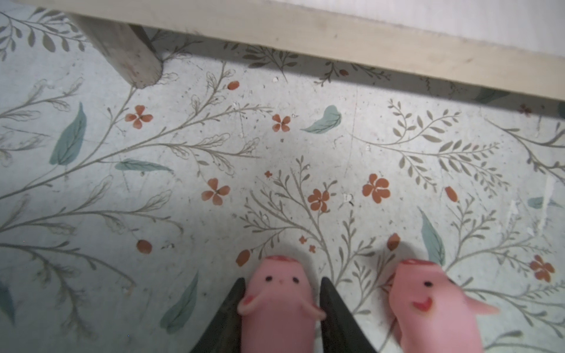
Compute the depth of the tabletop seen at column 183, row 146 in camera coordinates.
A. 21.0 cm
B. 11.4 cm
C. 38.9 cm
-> B.
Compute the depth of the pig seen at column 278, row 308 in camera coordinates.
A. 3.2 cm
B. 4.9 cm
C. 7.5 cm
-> C.
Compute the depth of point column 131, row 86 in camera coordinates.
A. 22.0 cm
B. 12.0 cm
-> B.
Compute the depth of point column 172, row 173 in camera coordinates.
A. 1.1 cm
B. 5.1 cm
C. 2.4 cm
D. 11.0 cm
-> D.
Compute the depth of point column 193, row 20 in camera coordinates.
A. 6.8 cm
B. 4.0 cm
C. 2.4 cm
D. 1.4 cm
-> A.
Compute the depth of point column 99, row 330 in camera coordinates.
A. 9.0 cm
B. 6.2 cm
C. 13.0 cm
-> A.
